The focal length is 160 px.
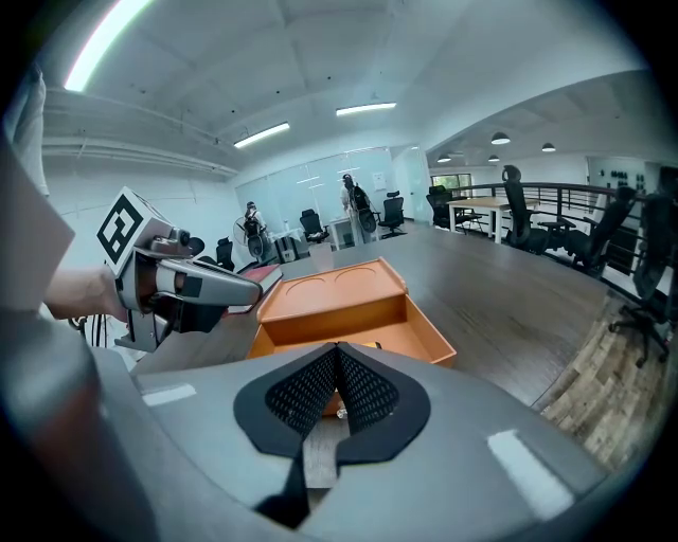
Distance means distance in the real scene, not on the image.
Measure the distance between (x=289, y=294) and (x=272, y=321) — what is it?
7.5cm

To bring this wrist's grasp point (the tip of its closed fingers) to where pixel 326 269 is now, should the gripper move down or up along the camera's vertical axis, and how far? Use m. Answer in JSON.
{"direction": "up", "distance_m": 0.039}

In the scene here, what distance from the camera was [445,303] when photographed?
27.1cm

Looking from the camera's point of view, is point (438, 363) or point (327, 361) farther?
point (438, 363)

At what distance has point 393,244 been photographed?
70.4cm

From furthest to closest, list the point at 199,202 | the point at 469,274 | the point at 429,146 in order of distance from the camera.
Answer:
the point at 429,146
the point at 199,202
the point at 469,274

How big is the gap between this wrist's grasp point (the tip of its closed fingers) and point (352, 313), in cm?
14.3

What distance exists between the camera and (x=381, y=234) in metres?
3.684

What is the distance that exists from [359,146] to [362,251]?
13.242ft

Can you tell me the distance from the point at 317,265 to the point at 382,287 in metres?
0.329

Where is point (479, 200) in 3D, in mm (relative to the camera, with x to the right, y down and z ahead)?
(2033, -950, 1811)

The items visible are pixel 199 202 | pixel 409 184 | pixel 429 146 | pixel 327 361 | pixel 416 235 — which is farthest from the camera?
pixel 409 184

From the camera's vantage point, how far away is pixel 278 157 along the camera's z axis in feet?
11.495

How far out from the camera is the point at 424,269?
1.364ft

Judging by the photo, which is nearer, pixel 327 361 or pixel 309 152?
pixel 327 361

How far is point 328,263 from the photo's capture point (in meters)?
0.548

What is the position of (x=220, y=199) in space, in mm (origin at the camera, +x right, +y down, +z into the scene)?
(-3153, -1739, 3468)

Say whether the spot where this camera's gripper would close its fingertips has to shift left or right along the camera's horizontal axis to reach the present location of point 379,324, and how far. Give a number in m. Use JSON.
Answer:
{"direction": "right", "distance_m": 0.074}

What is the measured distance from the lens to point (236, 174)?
3599mm

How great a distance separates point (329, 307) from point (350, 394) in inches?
6.24

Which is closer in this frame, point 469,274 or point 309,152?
point 469,274

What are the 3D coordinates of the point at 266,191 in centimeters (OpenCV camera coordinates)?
(-194.3, -195.4, 376.3)

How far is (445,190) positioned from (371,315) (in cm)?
341.8

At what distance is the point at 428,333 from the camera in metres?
0.176

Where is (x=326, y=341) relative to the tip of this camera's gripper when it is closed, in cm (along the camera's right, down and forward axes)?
(-1.6, 7.8, 15.2)

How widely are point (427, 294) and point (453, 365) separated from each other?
0.555 ft

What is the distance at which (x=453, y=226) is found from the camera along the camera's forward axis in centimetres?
219.6
